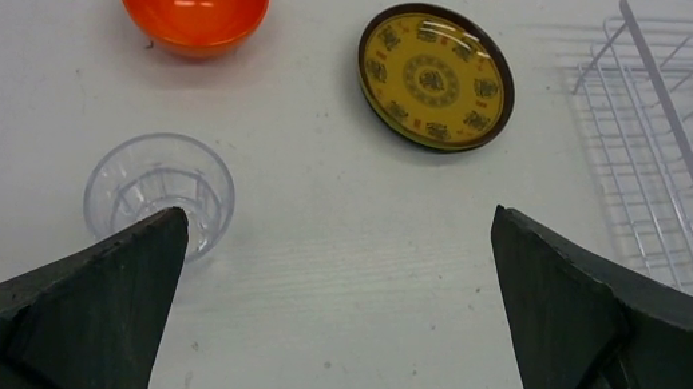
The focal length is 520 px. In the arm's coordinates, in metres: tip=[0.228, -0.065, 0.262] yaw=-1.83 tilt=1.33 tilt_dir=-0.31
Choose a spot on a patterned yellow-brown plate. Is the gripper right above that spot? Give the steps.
Patterned yellow-brown plate: pixel (436, 79)
Where the gripper would land: (262, 353)
Offset right in the picture ≈ 0.134 m
Offset up in the picture ≈ 0.237 m
Picture right, in the arm's axes = (cos(yaw), sin(yaw)) = (cos(-1.83), sin(-1.83)) = (-0.256, -0.967)
Picture up, in the arm's axes = (-sin(yaw), cos(yaw)) = (0.967, -0.256)
Move = offset right × picture right + offset up × picture up = 0.134 × (-0.256, -0.967) + 0.237 × (0.967, -0.256) = (0.195, -0.190) m
Goal = tip + move = (0.228, -0.065) + (0.195, -0.190) = (0.423, -0.255) m
Length of the move = √(0.195² + (-0.190)²) = 0.272 m
Lined up (within 0.02 m)? 0.272 ≥ 0.02, so no
